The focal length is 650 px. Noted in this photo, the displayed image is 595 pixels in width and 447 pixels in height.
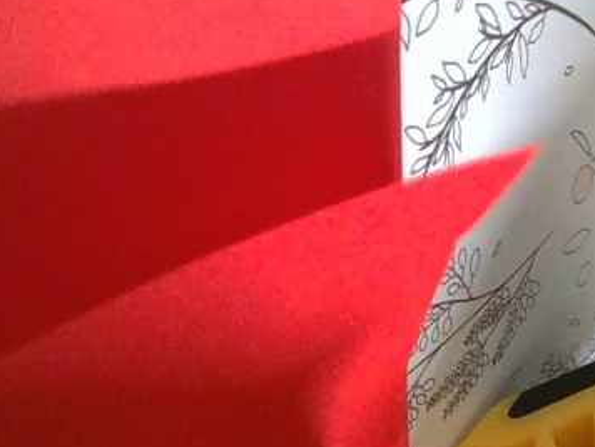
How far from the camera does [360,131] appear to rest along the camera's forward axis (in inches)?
3.25

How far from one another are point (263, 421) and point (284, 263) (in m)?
0.021

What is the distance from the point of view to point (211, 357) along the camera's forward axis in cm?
7.4

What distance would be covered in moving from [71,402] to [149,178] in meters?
0.023

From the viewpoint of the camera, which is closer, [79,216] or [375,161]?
[79,216]

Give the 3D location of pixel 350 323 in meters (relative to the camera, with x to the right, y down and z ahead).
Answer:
(0.007, 0.014, 0.089)

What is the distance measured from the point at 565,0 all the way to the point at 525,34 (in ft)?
0.043

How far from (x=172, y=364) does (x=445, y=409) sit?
61 millimetres

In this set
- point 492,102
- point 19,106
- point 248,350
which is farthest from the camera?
point 492,102

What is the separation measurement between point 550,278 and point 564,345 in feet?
0.073

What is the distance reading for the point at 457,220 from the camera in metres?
0.102

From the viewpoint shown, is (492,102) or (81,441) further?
(492,102)

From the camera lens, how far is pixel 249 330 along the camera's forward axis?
0.077 metres

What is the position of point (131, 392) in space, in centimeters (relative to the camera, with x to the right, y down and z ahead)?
(-1.7, 1.8, 6.7)

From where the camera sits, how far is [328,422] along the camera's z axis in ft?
0.298

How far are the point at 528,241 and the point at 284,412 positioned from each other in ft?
0.202

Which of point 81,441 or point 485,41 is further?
point 485,41

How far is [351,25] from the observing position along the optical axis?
78mm

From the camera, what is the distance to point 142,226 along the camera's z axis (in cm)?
6.4

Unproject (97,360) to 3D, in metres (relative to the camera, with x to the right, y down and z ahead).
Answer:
(-0.020, 0.014, 0.064)

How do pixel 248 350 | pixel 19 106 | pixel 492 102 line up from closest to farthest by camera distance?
pixel 19 106 < pixel 248 350 < pixel 492 102

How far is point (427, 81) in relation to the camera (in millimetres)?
90

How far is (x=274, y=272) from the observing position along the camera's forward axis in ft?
0.254
